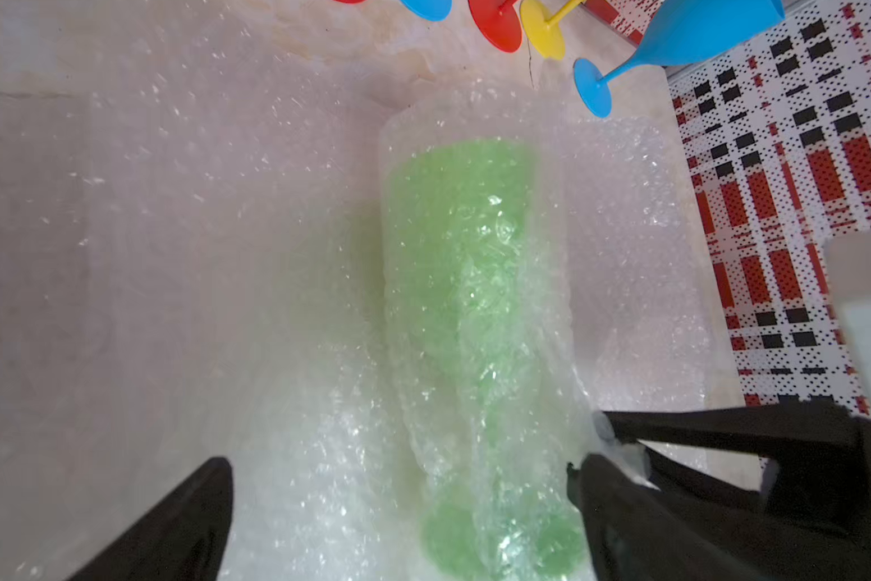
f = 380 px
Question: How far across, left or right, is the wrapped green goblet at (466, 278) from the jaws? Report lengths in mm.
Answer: 27 mm to the right

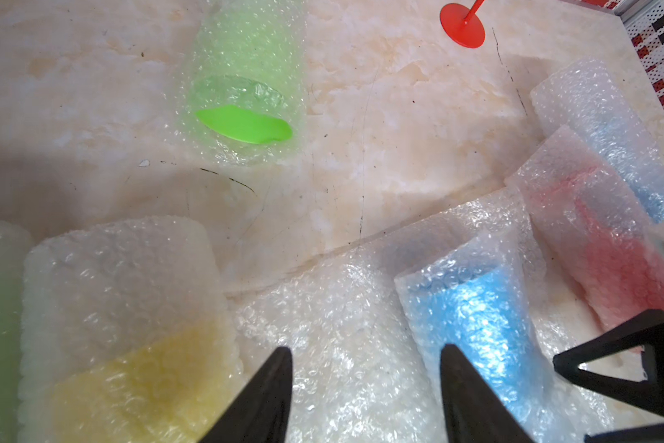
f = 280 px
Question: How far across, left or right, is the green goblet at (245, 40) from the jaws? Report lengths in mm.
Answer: 84 mm to the left

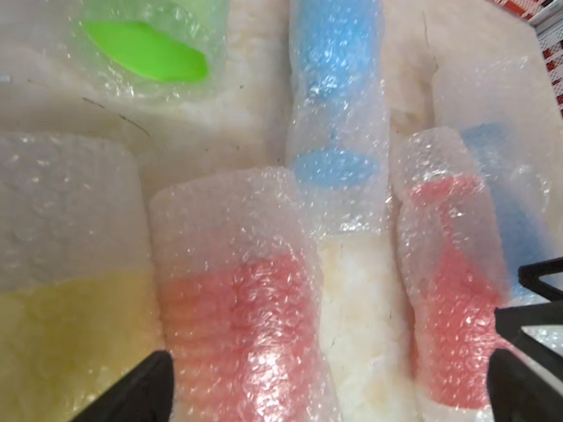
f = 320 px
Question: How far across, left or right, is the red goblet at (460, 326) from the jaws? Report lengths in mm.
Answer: 104 mm to the right

